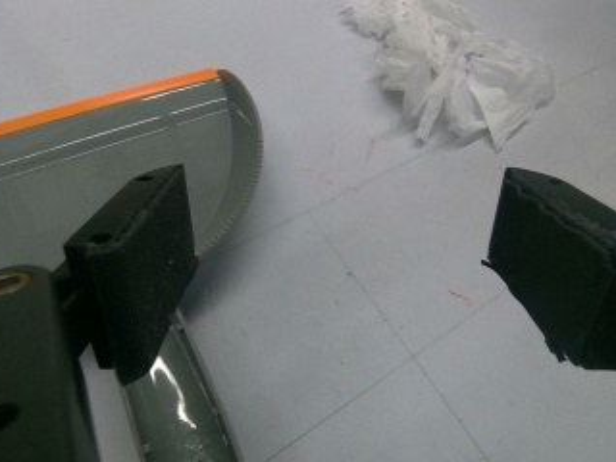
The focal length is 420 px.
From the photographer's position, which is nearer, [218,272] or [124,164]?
[218,272]

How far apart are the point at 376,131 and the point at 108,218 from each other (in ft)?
0.669

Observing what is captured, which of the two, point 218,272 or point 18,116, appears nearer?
point 218,272

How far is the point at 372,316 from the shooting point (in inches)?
7.79

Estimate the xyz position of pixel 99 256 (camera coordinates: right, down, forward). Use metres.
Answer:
(-0.035, 0.004, 0.070)

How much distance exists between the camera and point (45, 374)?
54 millimetres

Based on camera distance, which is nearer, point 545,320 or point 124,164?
point 545,320

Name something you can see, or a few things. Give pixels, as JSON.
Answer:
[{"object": "handle", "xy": [183, 399]}]

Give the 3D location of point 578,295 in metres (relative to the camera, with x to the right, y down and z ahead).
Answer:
(0.050, 0.012, 0.076)

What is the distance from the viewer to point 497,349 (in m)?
0.195

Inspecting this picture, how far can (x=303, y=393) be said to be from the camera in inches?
7.02

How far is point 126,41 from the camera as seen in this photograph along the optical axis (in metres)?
0.280

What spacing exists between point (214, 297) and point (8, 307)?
13.5cm

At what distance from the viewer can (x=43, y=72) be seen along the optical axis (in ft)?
0.852

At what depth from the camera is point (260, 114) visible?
257 mm

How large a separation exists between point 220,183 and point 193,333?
8.2 cm

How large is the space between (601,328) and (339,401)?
12.6cm

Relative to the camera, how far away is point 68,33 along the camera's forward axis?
280mm
